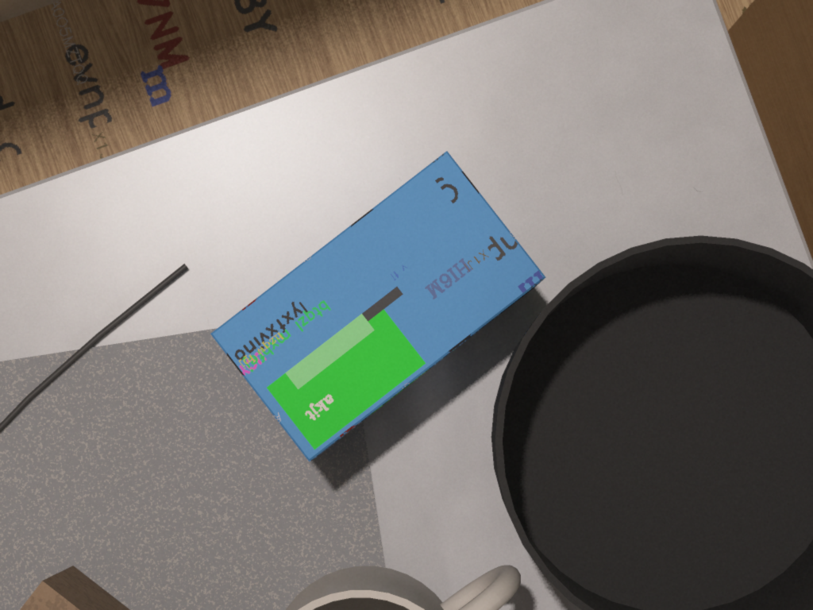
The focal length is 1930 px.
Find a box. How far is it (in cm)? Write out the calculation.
Position in the image: (378, 306)
Edges: (260, 397), (496, 214)
Size in pixels = √((496 − 260)² + (397 − 214)²) = 299 px
Actual size ≈ 12.6 cm
Depth = focal length × actual size ÷ size in pixels = 1930 × 12.6 ÷ 299 = 81.3 cm
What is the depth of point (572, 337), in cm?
88.5
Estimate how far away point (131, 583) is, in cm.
88.2
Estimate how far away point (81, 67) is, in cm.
157.5
